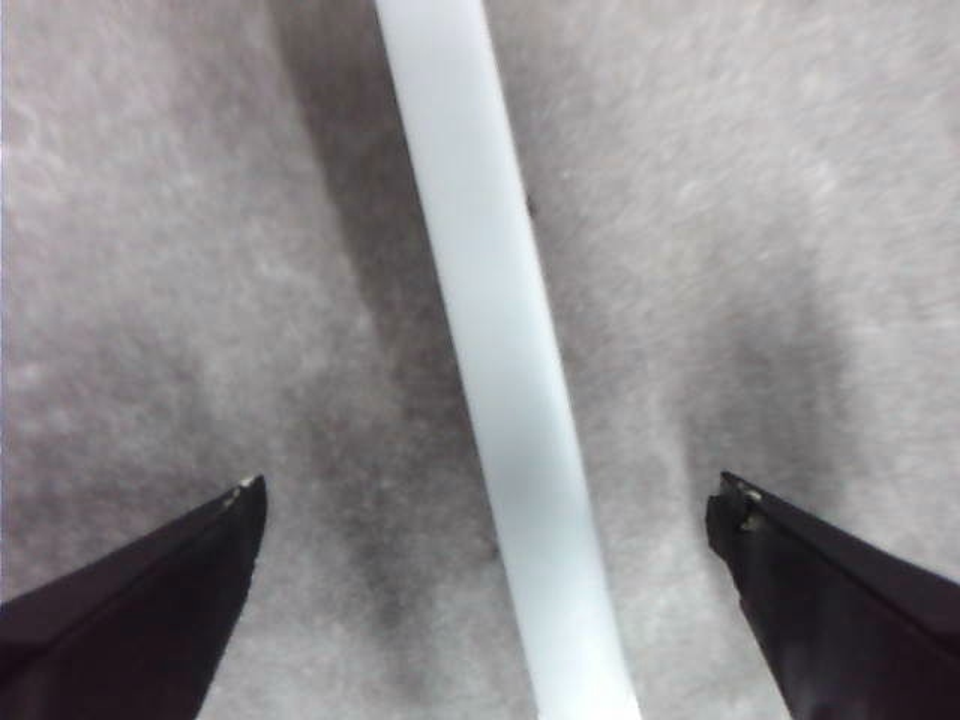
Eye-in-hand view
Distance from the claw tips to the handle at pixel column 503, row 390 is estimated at 22 millimetres.
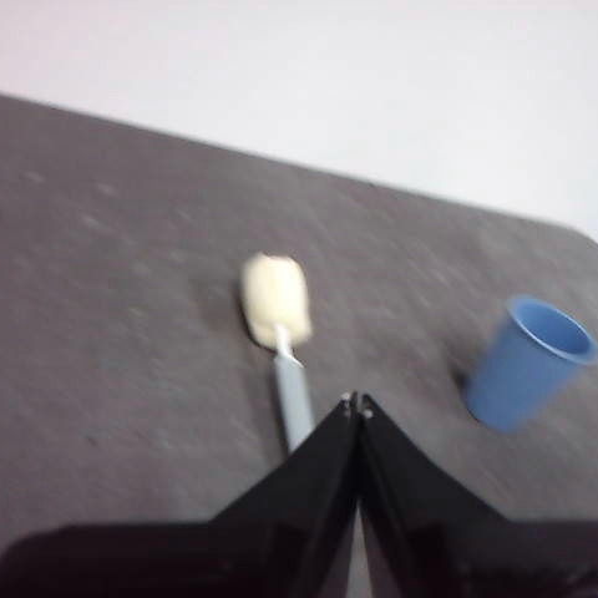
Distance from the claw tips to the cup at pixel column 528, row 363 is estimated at 367 millimetres.
